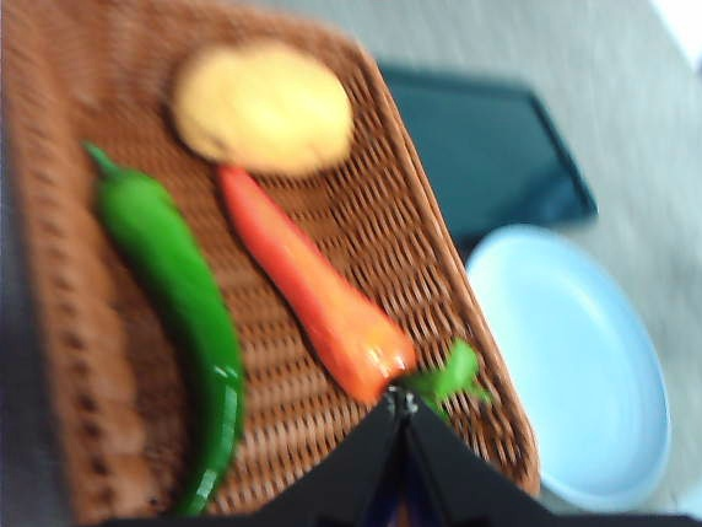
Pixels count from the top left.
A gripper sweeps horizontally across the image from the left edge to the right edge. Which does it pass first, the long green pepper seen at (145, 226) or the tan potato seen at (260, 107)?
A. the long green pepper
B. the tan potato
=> A
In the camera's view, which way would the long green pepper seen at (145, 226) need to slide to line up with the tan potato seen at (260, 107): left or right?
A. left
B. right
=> B
